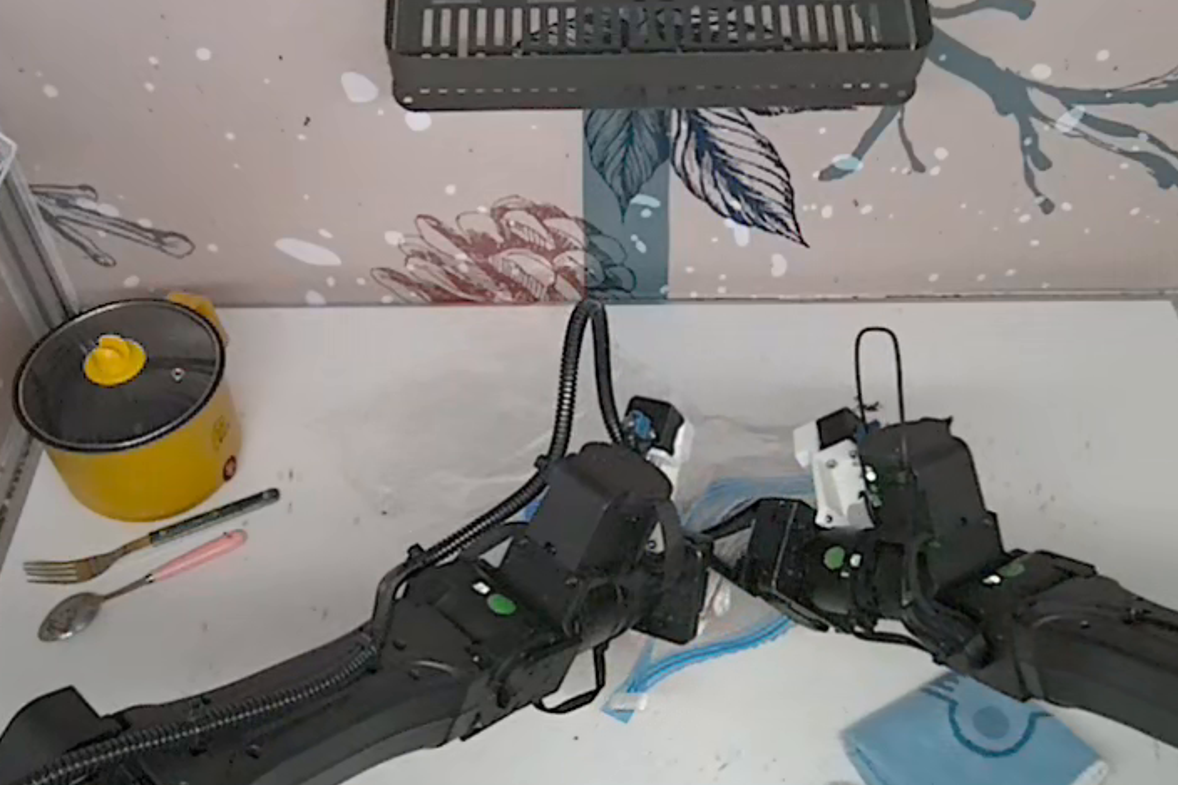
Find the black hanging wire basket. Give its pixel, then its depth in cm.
(471, 29), 94.8 cm
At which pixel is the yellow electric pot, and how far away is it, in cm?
(131, 404), 100.0 cm
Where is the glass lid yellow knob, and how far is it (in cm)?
(126, 372), 100.4 cm
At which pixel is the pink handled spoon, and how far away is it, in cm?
(77, 610), 101.5 cm
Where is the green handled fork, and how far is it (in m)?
(44, 573), 1.029 m
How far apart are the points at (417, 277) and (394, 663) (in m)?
0.727
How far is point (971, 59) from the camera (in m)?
1.073
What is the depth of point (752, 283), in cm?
125.5
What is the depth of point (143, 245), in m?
1.225
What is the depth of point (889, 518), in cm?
73.7
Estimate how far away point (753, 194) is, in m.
1.193
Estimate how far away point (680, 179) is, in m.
1.176
